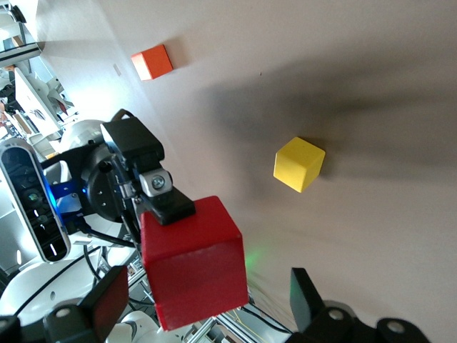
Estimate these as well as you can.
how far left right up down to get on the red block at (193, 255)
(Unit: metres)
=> left: 0.009, then up: 0.018
